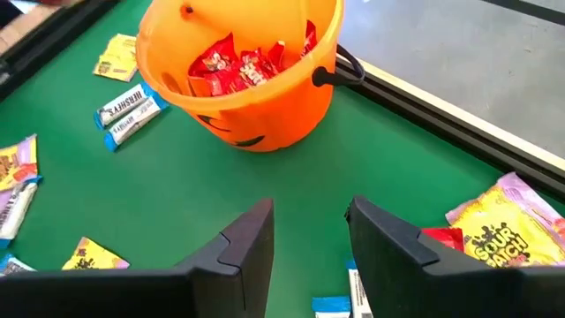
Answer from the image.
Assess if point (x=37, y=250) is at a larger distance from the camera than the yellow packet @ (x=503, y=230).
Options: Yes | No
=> Yes
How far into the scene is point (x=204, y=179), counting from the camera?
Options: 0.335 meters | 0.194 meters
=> 0.335 meters
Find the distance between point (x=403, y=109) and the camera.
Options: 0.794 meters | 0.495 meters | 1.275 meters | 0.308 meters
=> 0.308 meters
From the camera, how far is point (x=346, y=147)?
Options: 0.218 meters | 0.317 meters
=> 0.317 meters
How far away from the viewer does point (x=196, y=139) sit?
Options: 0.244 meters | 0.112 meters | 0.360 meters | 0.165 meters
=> 0.360 meters
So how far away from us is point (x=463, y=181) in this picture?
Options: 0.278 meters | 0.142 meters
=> 0.278 meters
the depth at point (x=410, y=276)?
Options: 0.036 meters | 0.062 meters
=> 0.062 meters
